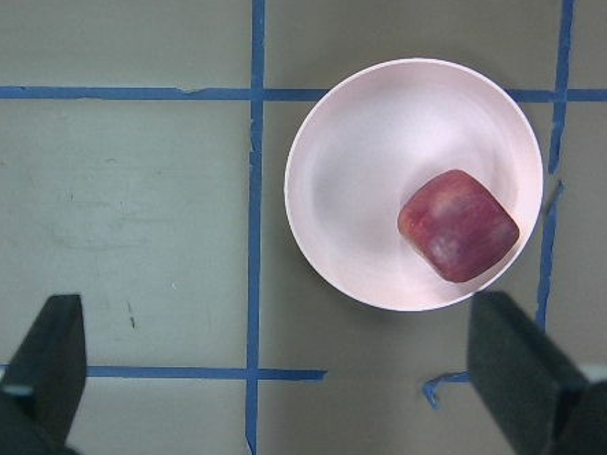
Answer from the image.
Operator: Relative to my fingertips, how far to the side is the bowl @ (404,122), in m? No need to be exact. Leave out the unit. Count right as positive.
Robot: 0.12
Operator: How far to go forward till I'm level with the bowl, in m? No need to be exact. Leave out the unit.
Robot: 0.36
